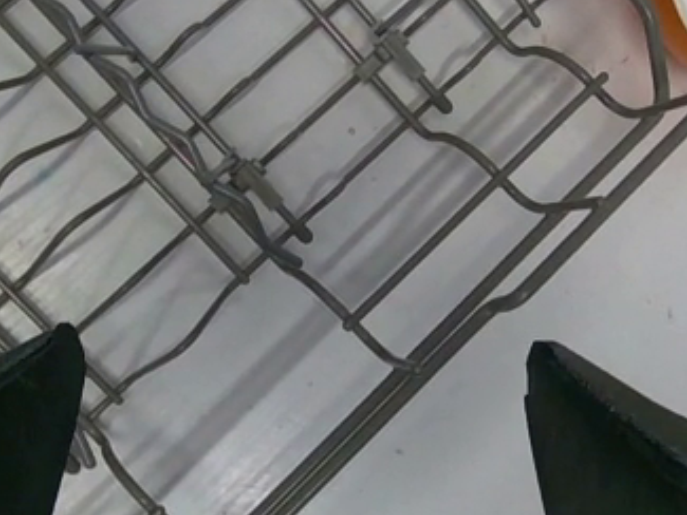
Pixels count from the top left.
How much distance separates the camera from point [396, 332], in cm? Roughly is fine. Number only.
37
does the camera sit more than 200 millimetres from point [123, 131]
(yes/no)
Yes
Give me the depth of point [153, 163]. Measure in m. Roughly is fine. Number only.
0.34
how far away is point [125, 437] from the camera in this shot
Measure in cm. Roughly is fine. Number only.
34
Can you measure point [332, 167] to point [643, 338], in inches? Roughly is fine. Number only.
7
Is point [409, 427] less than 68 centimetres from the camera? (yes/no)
Yes
